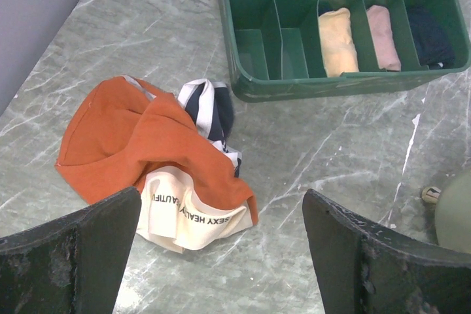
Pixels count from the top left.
Prompt: Rotating the image by a full turn, which half holds the orange cloth at (131, 135), right or left?
Response: Left.

Prompt: Which of the image's two halves, left or right, should you print if you want the part of the orange cloth at (131, 135) out of the print?
Response: Right.

